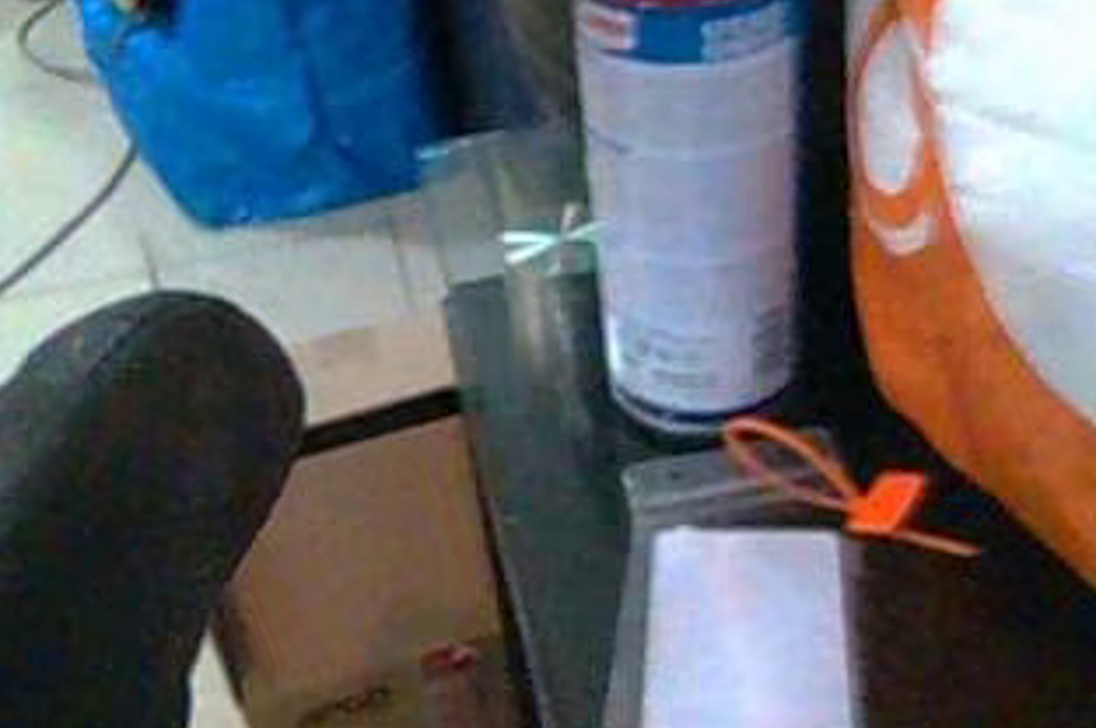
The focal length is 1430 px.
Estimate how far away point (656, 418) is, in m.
0.435
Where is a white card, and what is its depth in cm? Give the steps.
Position in the image: (747, 631)
Edges: (646, 658), (852, 658)
Span in the image = 852 - 646 = 206 px
True span: about 5.3 cm
Distance from the camera = focal length * true span / span in the image = 1430 * 5.3 / 206 = 36.8 cm
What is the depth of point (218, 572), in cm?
9.0
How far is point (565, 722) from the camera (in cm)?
36.4
